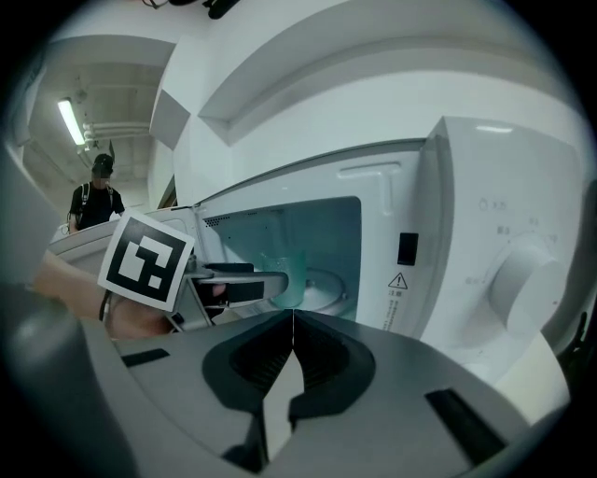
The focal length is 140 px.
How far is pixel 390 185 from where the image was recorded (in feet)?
0.245

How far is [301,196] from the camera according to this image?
11.3 centimetres

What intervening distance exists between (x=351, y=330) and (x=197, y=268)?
0.461 feet

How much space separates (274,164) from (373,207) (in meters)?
0.470

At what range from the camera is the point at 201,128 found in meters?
0.467

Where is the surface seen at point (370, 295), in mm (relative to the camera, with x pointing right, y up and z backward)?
(57, -44, -99)

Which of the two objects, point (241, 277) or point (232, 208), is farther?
point (232, 208)

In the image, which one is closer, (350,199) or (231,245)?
(350,199)

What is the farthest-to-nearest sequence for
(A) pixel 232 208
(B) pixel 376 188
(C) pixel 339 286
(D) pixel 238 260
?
(D) pixel 238 260 → (C) pixel 339 286 → (A) pixel 232 208 → (B) pixel 376 188

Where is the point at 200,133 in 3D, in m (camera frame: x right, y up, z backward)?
(-0.438, 0.476, -0.466)

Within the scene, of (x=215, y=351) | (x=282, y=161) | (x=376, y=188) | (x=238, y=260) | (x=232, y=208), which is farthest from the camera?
(x=282, y=161)

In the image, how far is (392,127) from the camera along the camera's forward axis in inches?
9.89

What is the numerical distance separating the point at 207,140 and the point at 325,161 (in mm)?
710

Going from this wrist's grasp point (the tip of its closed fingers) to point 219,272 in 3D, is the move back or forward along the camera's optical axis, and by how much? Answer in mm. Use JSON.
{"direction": "forward", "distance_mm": 24}

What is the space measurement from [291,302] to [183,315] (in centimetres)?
17.1

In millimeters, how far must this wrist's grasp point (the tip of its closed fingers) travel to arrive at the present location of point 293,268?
102

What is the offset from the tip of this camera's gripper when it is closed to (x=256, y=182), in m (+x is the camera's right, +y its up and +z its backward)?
(-0.036, 0.112, -0.030)

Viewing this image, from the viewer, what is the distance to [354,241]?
354 mm

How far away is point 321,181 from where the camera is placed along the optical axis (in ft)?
0.327

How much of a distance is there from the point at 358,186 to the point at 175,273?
0.145 meters

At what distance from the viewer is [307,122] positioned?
0.361 m

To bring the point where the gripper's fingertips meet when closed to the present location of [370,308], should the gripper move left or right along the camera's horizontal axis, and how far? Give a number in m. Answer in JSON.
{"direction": "right", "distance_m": 0.067}

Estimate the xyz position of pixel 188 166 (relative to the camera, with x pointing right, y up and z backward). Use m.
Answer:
(-0.478, 0.319, -0.487)

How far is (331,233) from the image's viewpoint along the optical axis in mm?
389

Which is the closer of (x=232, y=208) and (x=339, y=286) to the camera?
(x=232, y=208)

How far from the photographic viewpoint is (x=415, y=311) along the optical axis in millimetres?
79
